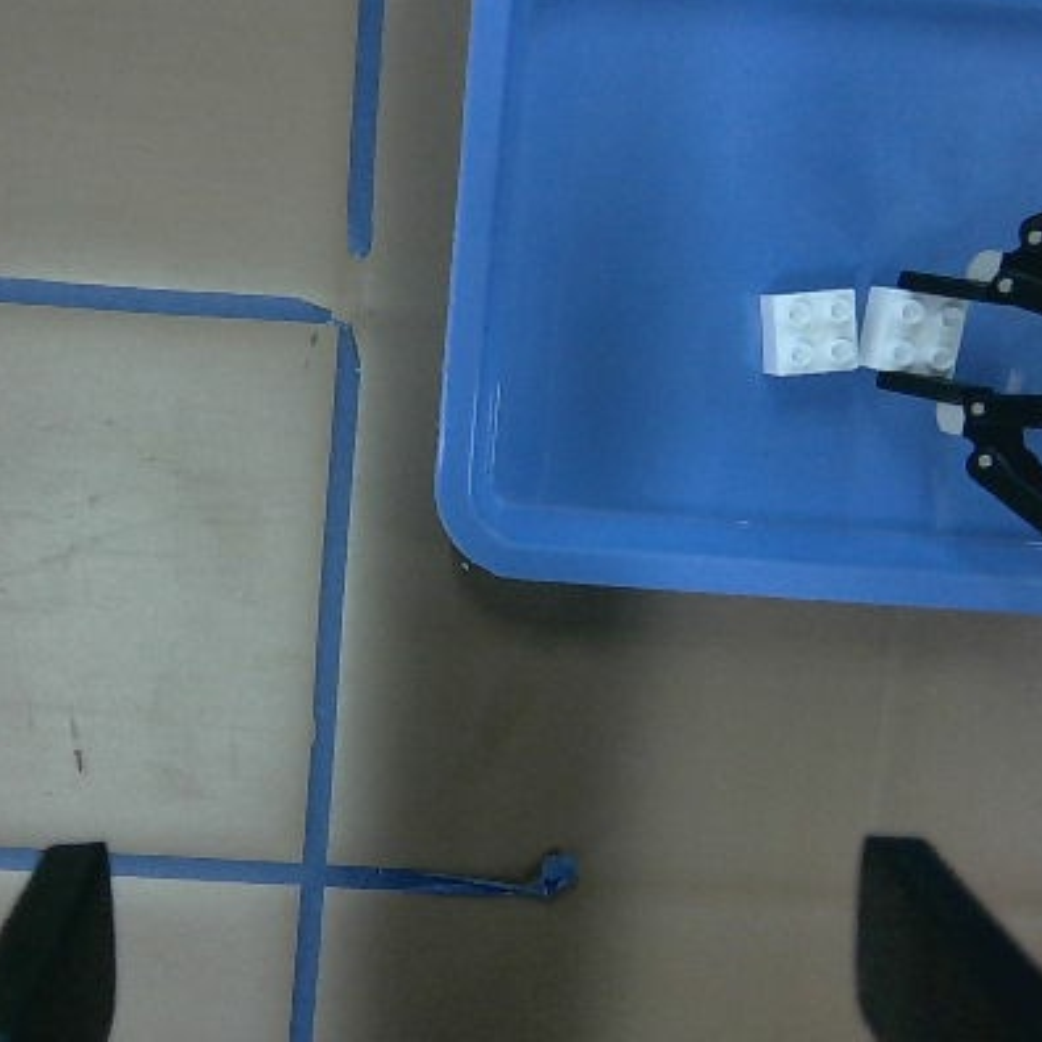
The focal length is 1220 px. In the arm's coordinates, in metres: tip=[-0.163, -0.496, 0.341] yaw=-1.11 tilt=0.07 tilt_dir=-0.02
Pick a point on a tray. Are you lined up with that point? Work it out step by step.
Tray: at (738, 96)
Where the gripper would land: (407, 512)
Offset right in the picture ≈ 0.136 m
Offset up in the picture ≈ 0.166 m
Picture right, in the arm's axes = (cos(yaw), sin(yaw)) = (cos(-1.11), sin(-1.11)) = (0.445, -0.896)
Picture up, in the arm's axes = (-sin(yaw), cos(yaw)) = (0.896, 0.445)
Move = offset right × picture right + offset up × picture up = 0.136 × (0.445, -0.896) + 0.166 × (0.896, 0.445) = (0.209, -0.048) m
Target = tip + move = (-0.163, -0.496) + (0.209, -0.048) = (0.046, -0.544) m
Length of the move = √(0.209² + (-0.048)²) = 0.214 m
Lined up (within 0.02 m)? 0.214 ≥ 0.02, so no
